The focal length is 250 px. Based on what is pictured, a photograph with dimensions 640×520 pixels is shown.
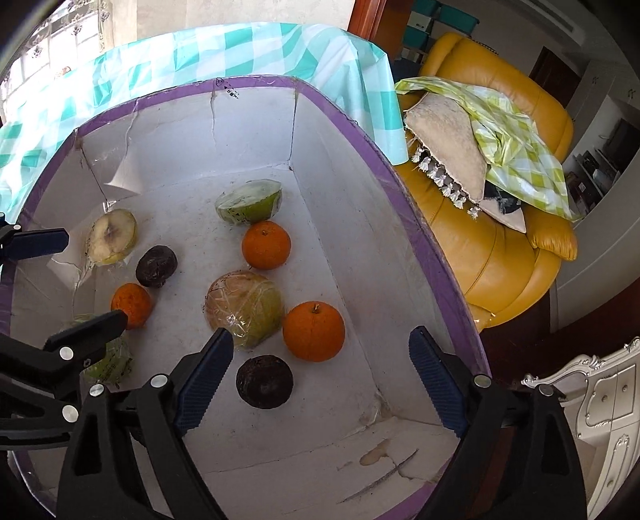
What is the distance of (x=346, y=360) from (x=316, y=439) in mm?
68

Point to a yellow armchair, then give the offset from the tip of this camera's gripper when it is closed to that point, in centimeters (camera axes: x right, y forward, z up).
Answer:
(500,248), offset (55.6, 49.0, 9.0)

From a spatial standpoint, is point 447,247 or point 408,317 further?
point 447,247

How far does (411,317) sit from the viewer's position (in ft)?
0.408

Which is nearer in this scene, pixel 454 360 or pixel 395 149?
pixel 454 360

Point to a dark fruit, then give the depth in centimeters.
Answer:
(264, 382), 14.2 centimeters

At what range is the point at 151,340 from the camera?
6.26 inches

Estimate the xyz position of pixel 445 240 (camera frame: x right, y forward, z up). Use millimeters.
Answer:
(360, 649, 74)

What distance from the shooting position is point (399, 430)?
0.421 feet

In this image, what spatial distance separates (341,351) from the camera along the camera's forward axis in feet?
0.612

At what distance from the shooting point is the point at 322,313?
0.529 ft

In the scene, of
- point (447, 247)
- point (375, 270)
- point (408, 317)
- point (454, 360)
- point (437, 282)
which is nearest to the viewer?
point (454, 360)

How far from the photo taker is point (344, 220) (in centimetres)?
18.4

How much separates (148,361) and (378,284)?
0.186 meters

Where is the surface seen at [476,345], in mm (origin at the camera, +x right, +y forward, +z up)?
(64, 84, -33)

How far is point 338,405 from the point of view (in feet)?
0.539

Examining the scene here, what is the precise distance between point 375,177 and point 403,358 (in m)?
0.110

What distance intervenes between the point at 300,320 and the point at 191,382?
0.097m

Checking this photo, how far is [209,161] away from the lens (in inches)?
9.34
